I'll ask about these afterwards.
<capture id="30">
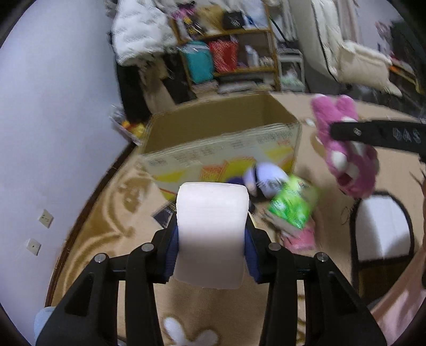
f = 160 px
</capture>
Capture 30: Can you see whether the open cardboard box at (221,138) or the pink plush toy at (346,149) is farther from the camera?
open cardboard box

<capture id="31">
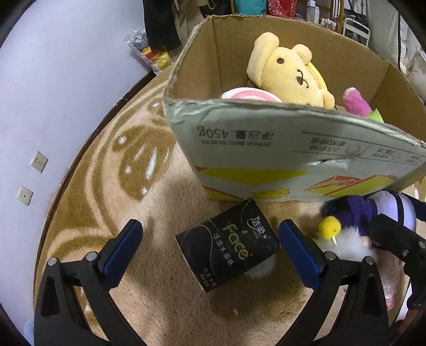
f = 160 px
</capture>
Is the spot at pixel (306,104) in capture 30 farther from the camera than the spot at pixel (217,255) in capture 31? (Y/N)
Y

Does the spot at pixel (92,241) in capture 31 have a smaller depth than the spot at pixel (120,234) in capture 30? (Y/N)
Y

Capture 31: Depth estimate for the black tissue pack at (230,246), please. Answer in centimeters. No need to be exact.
10

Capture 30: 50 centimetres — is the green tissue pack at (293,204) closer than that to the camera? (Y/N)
Y

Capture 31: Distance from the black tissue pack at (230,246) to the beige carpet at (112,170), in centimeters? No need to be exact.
17

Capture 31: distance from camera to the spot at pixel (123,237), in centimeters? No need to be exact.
8

